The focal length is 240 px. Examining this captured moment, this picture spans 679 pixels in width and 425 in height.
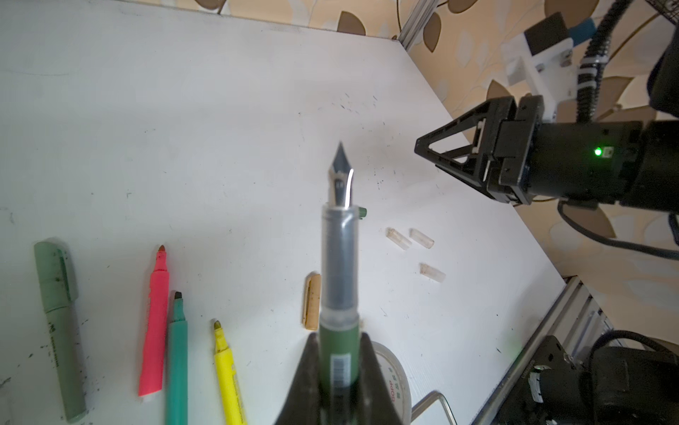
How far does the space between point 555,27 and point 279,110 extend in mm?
336

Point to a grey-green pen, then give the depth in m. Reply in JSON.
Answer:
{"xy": [58, 324], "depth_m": 0.188}

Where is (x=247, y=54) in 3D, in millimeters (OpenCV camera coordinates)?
(-161, -257, 413)

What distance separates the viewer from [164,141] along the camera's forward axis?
291 millimetres

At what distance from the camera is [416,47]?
0.714m

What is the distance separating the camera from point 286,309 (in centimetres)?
26.5

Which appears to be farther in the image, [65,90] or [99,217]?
[65,90]

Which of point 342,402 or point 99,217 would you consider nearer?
point 342,402

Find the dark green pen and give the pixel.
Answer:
(339, 258)

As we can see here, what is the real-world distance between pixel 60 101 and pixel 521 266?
0.729 metres

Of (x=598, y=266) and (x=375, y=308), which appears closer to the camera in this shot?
(x=375, y=308)

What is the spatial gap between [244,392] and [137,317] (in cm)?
11.7

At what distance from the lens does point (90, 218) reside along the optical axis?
231 millimetres

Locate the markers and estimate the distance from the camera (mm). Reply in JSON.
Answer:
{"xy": [156, 324], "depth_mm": 206}

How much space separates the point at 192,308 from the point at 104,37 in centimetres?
36.8

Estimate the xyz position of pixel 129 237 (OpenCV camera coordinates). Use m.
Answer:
(-0.209, 0.023, 0.236)

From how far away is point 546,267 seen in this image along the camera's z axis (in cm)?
49.5

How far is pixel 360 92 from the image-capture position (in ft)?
1.633

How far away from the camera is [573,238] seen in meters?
0.523

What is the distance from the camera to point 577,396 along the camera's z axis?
0.954 feet
